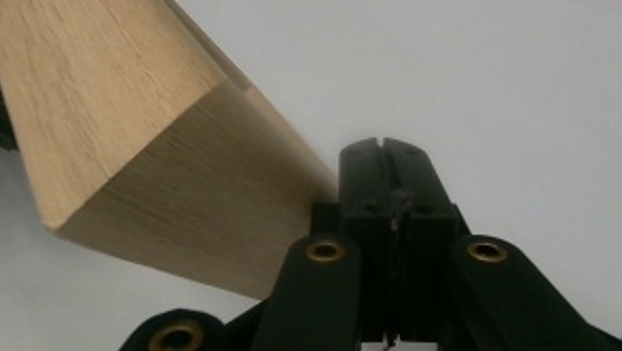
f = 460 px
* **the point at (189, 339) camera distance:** 60 mm.
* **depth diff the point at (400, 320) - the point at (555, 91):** -136 mm.
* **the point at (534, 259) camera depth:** 168 mm.
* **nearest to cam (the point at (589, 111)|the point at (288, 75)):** The point at (589, 111).
